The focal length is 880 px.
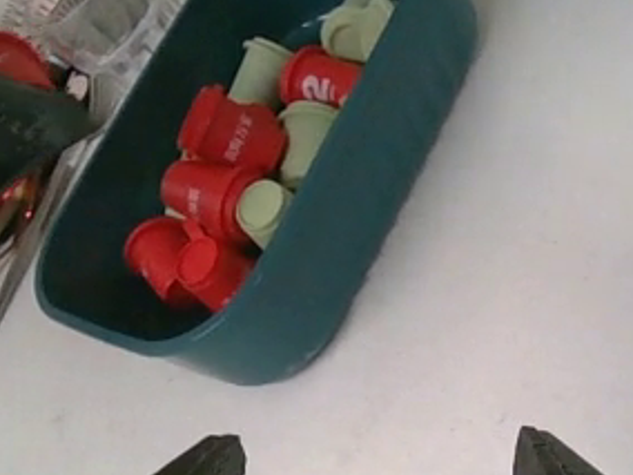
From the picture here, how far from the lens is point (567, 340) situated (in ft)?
1.03

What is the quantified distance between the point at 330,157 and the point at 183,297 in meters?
0.13

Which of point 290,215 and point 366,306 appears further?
point 366,306

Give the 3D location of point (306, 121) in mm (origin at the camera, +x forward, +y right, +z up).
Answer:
(426, -4, 54)

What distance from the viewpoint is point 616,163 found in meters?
0.34

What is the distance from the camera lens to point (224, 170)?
0.41 meters

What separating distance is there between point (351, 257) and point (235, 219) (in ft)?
0.18

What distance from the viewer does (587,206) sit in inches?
13.47

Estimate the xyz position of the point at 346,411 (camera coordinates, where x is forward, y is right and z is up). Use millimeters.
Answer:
(359, 13, -72)

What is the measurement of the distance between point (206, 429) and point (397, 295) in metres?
0.11

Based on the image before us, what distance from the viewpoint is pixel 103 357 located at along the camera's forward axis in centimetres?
48.4

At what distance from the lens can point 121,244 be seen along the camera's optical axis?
0.47m

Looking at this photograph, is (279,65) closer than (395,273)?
No

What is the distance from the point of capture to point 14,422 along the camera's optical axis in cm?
50.2

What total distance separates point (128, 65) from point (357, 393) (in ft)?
0.92

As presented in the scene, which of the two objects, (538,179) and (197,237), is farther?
(197,237)

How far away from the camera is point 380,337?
0.37m

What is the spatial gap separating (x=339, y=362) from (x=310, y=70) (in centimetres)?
15.3

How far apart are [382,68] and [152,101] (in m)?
0.16

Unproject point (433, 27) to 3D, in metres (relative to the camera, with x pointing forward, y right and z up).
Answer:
(0.393, 0.051, 0.090)

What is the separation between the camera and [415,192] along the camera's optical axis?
405mm

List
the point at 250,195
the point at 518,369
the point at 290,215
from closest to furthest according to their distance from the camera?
the point at 518,369, the point at 290,215, the point at 250,195

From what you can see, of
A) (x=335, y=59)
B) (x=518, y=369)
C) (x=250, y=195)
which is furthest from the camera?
(x=335, y=59)
